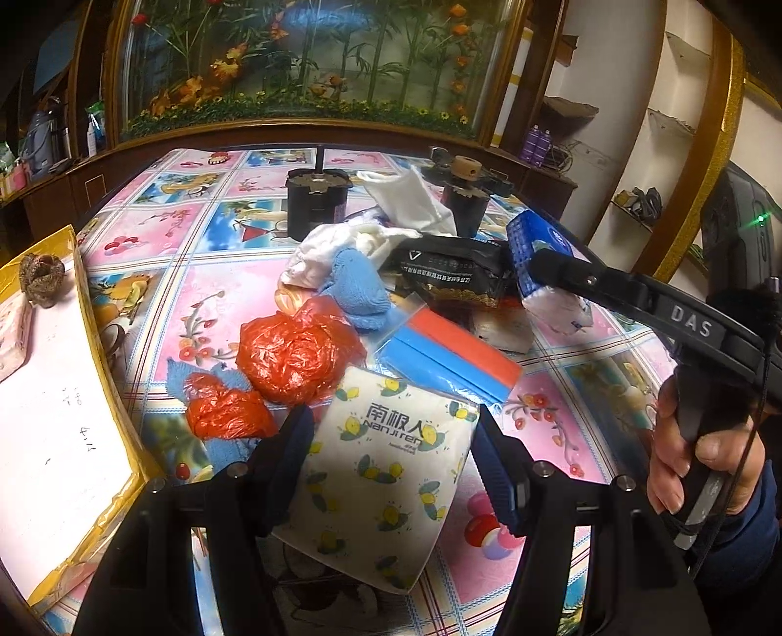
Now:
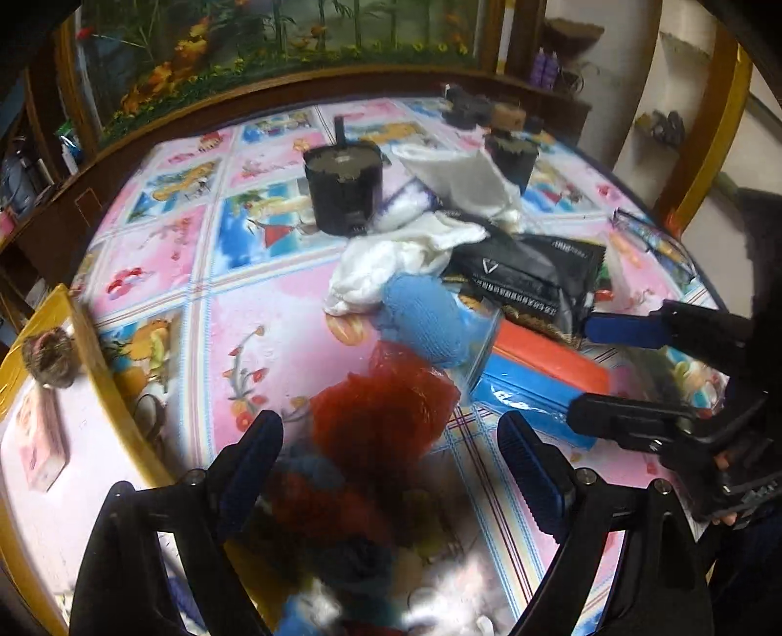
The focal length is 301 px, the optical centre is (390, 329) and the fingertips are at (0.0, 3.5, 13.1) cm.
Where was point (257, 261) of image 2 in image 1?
[233, 249]
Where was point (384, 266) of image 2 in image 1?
[332, 241]
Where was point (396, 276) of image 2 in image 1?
[341, 249]
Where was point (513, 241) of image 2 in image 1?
[436, 238]
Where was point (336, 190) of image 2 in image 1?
[305, 201]
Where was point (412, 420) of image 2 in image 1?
[317, 352]
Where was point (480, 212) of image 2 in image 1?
[415, 225]
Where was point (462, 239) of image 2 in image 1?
[401, 233]
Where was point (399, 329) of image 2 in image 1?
[330, 287]
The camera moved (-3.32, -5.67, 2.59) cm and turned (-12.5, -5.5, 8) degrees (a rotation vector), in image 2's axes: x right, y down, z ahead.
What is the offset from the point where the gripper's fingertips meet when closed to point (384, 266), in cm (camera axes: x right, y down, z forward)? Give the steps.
Same point in image 1: (332, 241)
Lens distortion: small
Without the rotation = (332, 241) rotated by (12.5, 5.5, -8) degrees = (340, 174)
Parallax in y = 174 - 266 = -92 px
Pixels from centre = 174 - 329 = -155 px
Depth = (focal length × move down - pixels from centre × move ahead) / parallax = (301 × (-5.67) - (-155) × 2.59) / (-92) = (-1706.67 - (-401.45)) / (-92) = -1305.22 / (-92) = 14.2 cm
Right of the camera = (x - centre x) × depth / focal length = (384 - 390) × 14.2 / 301 = -0.3 cm
Down from the camera = (y - centre y) × depth / focal length = (266 - 329) × 14.2 / 301 = -3.0 cm
Offset = (right, down, depth) - fingertips = (-0.3, -3.0, 14.2) - (0.0, 3.5, 13.1) = (-0.3, -6.5, 1.1) cm
Between the fingers? no
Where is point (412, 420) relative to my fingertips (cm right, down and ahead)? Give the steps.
Same point in image 1: (317, 352)
Lens distortion: small
Without the rotation = (317, 352) rotated by (12.5, 5.5, -8) degrees = (346, 294)
Parallax in y = 294 - 420 = -126 px
Pixels from centre = 294 - 329 = -35 px
Depth = (focal length × move down - pixels from centre × move ahead) / parallax = (301 × (-5.67) - (-35) × 2.59) / (-126) = (-1706.67 - (-90.65)) / (-126) = -1616.02 / (-126) = 12.8 cm
Right of the camera = (x - centre x) × depth / focal length = (412 - 390) × 12.8 / 301 = 0.9 cm
Down from the camera = (y - centre y) × depth / focal length = (420 - 329) × 12.8 / 301 = 3.9 cm
Offset = (right, down, depth) - fingertips = (0.9, 3.9, 12.8) - (0.0, 3.5, 13.1) = (0.9, 0.4, -0.3) cm
Between the fingers? yes
